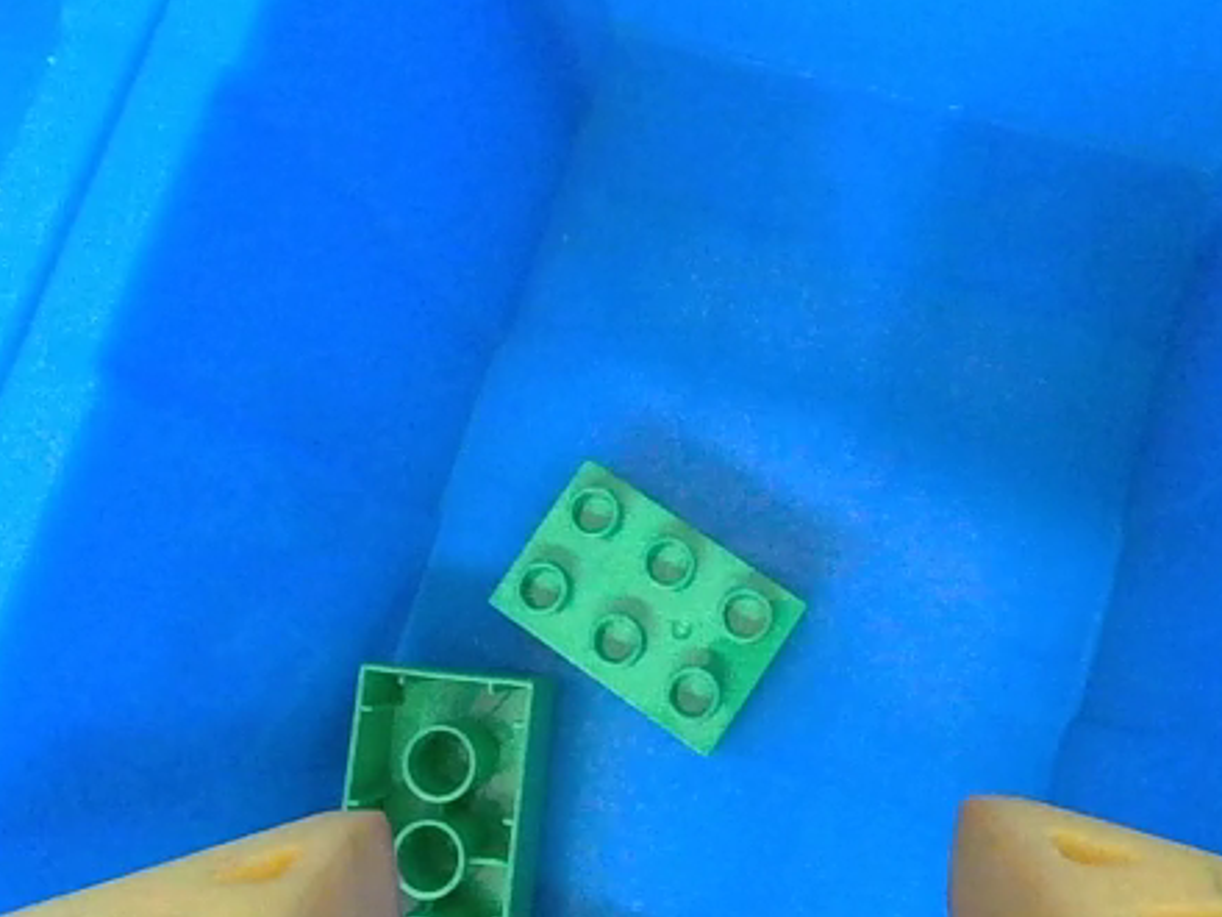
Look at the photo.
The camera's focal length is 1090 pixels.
(1) To slip past the blue bin at (1001,193) without contact, should the gripper travel along the left or right part of the frame?
Solution: left
(2) Suppose a toy car drives from the blue bin at (1001,193) straight to the photo's left side. Does it have to cross the middle of the photo?
Solution: yes
